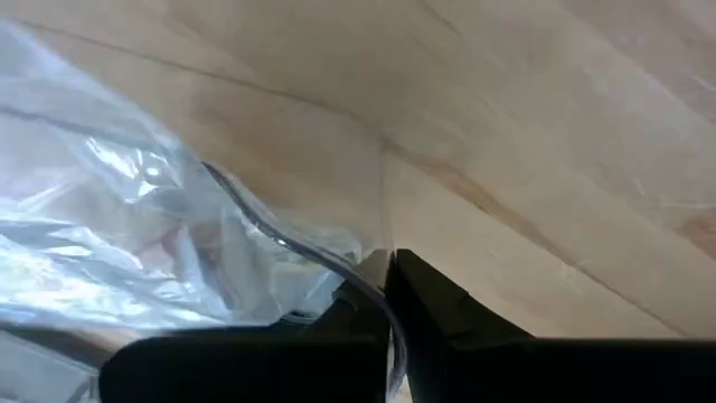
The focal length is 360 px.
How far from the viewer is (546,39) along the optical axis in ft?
0.456

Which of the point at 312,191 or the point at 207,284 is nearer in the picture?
the point at 312,191

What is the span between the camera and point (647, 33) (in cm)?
13.2

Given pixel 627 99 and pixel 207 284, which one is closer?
pixel 627 99

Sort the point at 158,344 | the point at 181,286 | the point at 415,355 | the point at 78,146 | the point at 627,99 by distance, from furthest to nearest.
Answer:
the point at 181,286, the point at 78,146, the point at 627,99, the point at 415,355, the point at 158,344

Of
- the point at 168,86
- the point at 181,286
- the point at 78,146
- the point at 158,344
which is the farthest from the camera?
the point at 181,286

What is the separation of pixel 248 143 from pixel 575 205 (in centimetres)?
17.1

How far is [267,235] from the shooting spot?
0.727 ft

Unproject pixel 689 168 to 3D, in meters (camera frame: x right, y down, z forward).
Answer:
(0.147, -0.016, 0.160)

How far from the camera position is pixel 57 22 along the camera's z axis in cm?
16.7

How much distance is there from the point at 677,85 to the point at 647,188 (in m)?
0.049

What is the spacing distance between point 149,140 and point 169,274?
0.309 ft

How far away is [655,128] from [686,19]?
42 millimetres

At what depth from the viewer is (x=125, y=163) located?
0.211 m

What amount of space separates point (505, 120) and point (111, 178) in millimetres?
224

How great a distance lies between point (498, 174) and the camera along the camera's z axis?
0.178 m

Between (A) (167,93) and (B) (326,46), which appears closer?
(B) (326,46)

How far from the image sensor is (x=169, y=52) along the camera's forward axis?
0.167m

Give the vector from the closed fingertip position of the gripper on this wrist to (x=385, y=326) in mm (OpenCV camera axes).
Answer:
(-6, 2, -46)

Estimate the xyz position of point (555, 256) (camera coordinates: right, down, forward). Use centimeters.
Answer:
(11.0, 2.9, 20.3)

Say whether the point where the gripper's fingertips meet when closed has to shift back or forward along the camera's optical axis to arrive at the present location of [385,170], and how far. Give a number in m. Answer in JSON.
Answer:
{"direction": "forward", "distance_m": 0.078}

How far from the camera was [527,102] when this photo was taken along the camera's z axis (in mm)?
154

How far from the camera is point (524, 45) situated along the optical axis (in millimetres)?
142

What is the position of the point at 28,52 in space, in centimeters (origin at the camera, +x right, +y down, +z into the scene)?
(-16.6, -7.6, 17.9)

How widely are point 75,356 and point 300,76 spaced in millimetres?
397

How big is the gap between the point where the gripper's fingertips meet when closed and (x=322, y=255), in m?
0.112

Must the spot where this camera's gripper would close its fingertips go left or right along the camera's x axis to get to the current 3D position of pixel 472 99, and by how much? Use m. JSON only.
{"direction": "right", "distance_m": 0.039}
